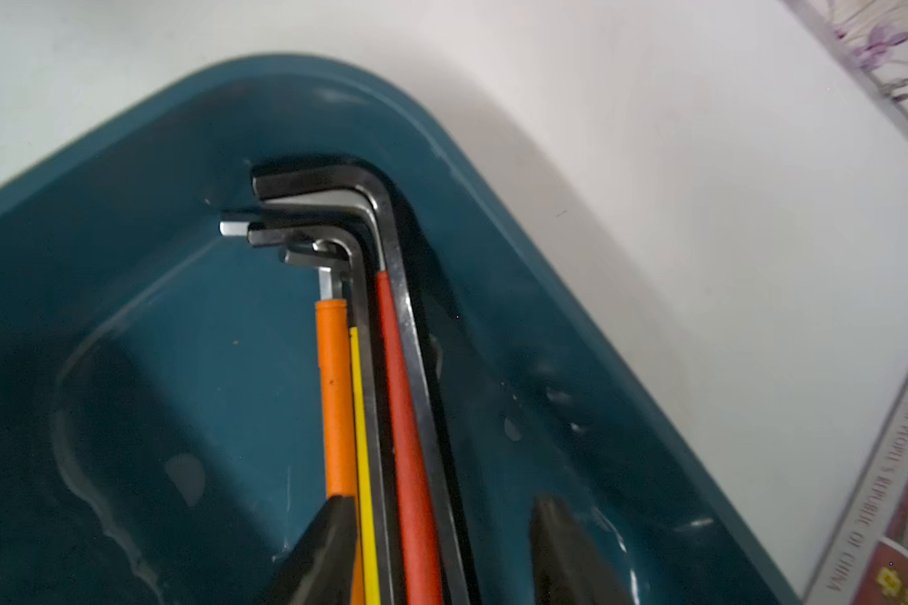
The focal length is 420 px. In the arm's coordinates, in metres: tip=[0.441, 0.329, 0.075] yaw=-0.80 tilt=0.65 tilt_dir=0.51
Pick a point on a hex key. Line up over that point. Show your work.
Hex key: pixel (326, 177)
Where the gripper would land: (409, 467)
Gap right in the picture ≈ -0.030 m
Gap up in the picture ≈ 0.091 m
Picture right, in the arm's axes = (cos(yaw), sin(yaw)) = (cos(-0.80), sin(-0.80)) = (0.697, -0.717)
Picture up, in the arm's axes = (-sin(yaw), cos(yaw)) = (0.717, 0.697)
Move = gap right × picture right + gap up × picture up = -0.030 × (0.697, -0.717) + 0.091 × (0.717, 0.697) = (0.044, 0.085) m
Goal = tip + move = (0.441, 0.329) + (0.044, 0.085) = (0.485, 0.414) m
Length of the move = √(0.044² + 0.085²) = 0.096 m
Lined up to begin with (within 0.02 m)? 0.096 ≥ 0.02, so no
